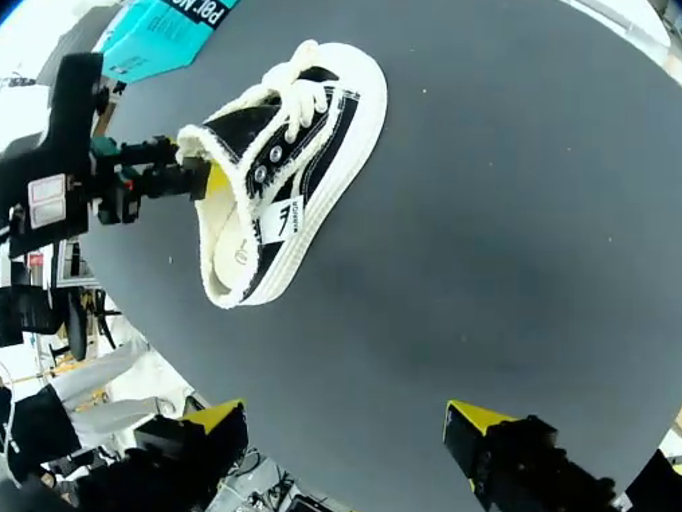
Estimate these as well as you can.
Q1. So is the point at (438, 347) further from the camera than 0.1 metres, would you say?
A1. Yes.

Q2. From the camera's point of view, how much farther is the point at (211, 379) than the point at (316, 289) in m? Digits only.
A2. 0.046

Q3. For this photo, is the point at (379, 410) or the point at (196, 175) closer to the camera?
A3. point at (196, 175)

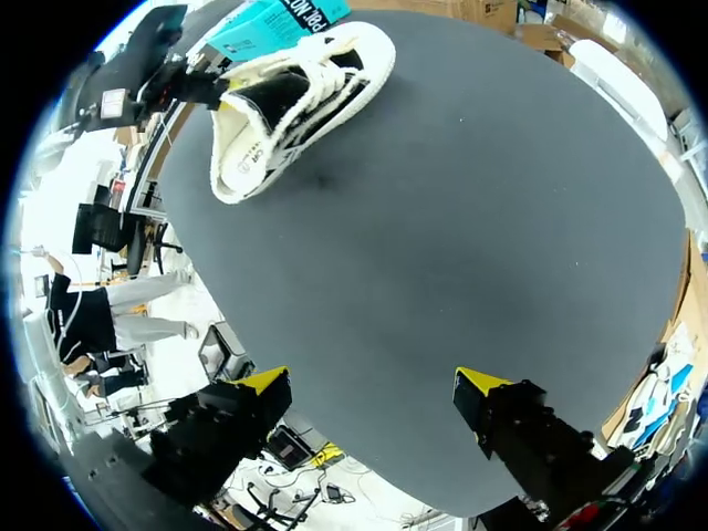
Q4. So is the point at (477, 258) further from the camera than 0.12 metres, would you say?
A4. Yes.

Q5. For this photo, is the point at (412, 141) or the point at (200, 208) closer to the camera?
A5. point at (412, 141)

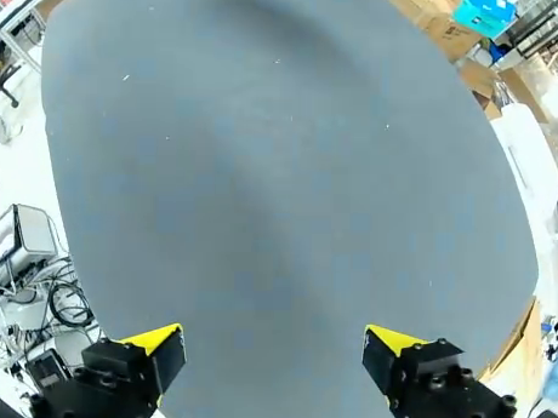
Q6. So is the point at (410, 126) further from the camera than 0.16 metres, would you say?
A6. Yes.

